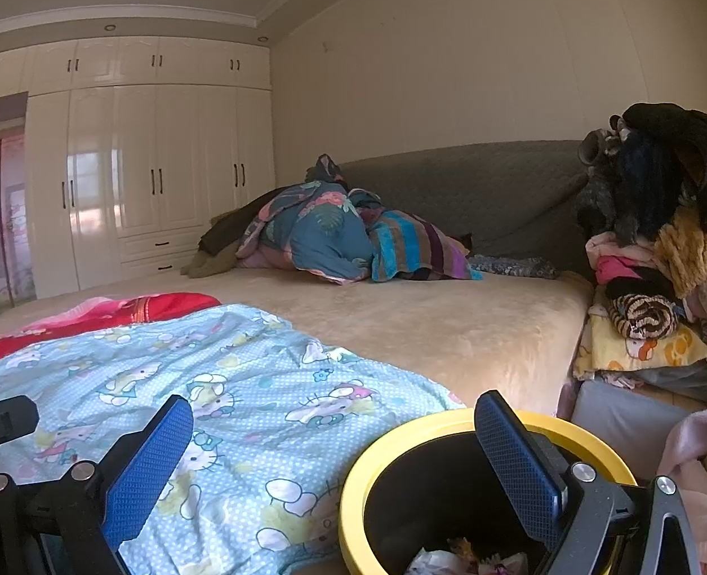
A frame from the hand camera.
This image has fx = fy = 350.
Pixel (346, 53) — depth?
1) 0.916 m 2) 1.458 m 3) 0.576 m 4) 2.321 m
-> 4
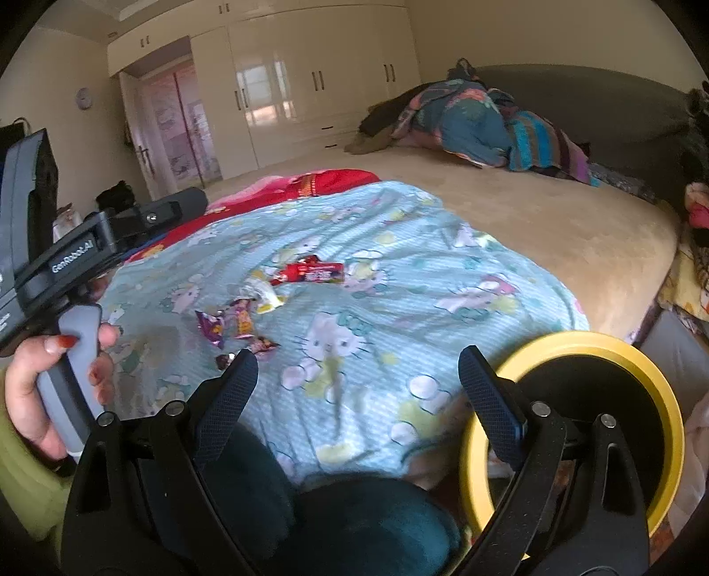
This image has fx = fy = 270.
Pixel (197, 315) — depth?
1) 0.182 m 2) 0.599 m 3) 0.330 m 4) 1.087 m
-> 3
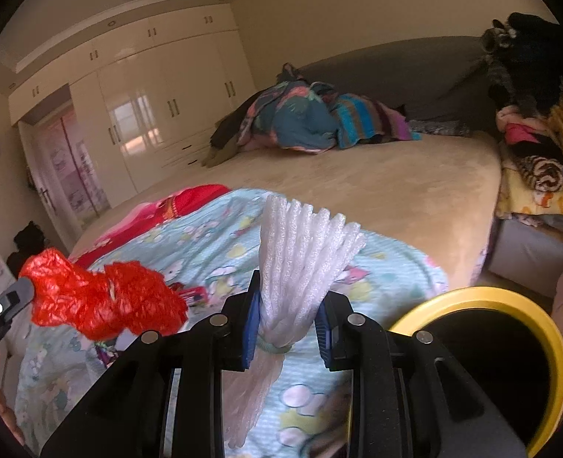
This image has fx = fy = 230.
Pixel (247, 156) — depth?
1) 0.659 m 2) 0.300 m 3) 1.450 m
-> 3
